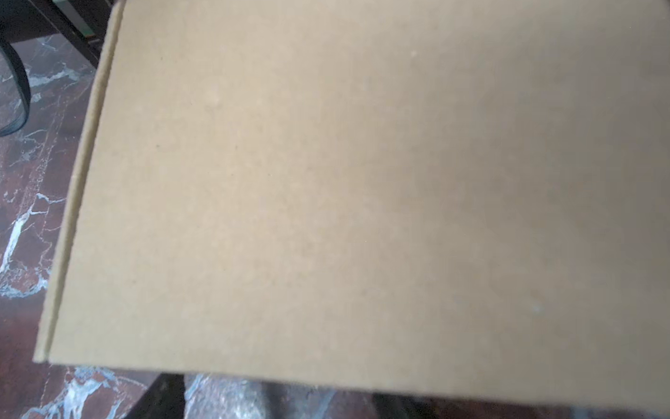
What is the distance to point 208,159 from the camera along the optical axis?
85 millimetres

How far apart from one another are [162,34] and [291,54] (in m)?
0.05

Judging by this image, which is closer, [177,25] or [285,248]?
[285,248]

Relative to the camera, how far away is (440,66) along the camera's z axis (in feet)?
0.25

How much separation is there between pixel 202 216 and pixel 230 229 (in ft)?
0.03

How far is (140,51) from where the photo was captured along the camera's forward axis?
0.10 metres

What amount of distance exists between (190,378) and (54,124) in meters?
0.20

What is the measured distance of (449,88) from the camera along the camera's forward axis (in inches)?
2.99

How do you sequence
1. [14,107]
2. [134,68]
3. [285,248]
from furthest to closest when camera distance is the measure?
[14,107] > [134,68] > [285,248]

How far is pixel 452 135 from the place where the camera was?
0.07 m

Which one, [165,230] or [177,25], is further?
[177,25]

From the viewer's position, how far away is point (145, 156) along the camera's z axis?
9.0 cm

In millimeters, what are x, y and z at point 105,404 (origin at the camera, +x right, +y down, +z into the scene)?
(-99, 79, 126)

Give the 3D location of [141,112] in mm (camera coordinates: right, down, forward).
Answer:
(-64, -30, 96)

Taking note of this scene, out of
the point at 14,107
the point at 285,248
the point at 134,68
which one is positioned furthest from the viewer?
the point at 14,107

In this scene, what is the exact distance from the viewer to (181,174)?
0.09m

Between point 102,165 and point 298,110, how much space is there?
0.07 meters

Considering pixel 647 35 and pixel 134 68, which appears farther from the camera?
pixel 134 68

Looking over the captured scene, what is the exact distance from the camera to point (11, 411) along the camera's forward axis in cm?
13.9

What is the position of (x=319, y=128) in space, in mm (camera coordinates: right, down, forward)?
(-4, -19, 79)

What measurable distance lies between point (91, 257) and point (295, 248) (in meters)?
0.06

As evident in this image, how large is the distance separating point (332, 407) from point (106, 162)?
0.338 ft

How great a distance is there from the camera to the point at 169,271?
7.6cm
